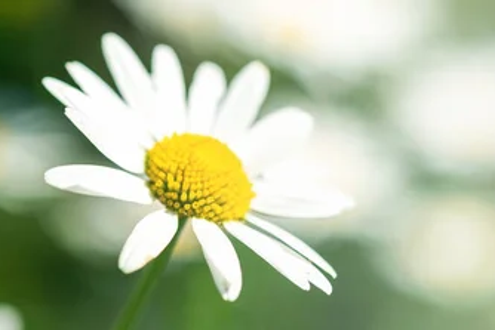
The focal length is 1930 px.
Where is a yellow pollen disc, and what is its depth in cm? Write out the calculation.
Location: (199, 178)
Edge pixels: (148, 153), (249, 204)
Size in pixels = √((249 - 148)² + (204 - 153)²) = 113 px
Actual size ≈ 1.5 cm
Depth = focal length × actual size / size in pixels = 1930 × 1.5 / 113 = 25.6 cm
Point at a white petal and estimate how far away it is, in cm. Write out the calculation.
Location: (98, 182)
Edge pixels: (45, 173), (148, 193)
Size in pixels = √((148 - 45)² + (193 - 173)²) = 105 px
Actual size ≈ 1.3 cm
Depth = focal length × actual size / size in pixels = 1930 × 1.3 / 105 = 23.9 cm
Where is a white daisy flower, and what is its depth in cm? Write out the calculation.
Location: (194, 162)
Edge pixels: (67, 67), (334, 271)
Size in pixels = √((334 - 67)² + (271 - 67)²) = 336 px
Actual size ≈ 4.6 cm
Depth = focal length × actual size / size in pixels = 1930 × 4.6 / 336 = 26.4 cm
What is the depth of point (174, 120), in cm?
27.0
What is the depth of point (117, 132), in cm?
25.0
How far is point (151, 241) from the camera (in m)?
0.24
